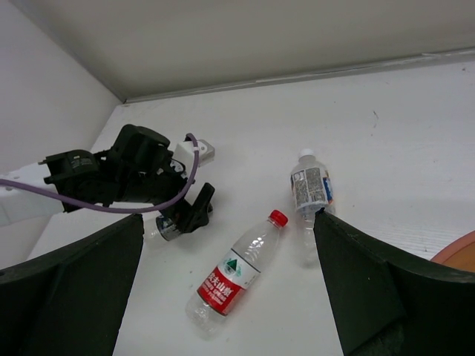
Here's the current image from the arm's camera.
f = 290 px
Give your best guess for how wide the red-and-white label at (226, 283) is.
That'd be about 6 cm.
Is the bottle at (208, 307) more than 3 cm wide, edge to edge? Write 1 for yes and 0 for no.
1
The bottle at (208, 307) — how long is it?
I make the bottle at (208, 307) about 24 cm.
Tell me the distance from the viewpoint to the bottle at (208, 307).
Its depth is about 46 cm.
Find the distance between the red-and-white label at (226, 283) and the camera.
The red-and-white label at (226, 283) sits about 46 cm away.
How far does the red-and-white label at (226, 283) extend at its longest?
9 cm.
